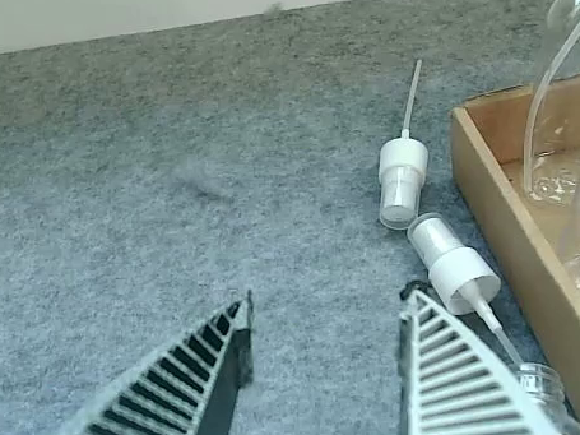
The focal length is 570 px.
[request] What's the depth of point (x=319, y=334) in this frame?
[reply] Somewhere near 23.2 cm.
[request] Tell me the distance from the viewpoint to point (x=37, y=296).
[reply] 26.8 cm or so.
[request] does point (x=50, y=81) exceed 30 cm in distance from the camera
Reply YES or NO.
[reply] YES
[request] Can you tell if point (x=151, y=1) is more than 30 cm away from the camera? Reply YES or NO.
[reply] YES
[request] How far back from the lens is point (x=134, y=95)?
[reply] About 37.4 cm from the camera.
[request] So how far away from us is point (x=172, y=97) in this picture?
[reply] I'd say 36.6 cm.
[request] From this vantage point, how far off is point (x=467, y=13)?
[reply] 38.2 cm, roughly.
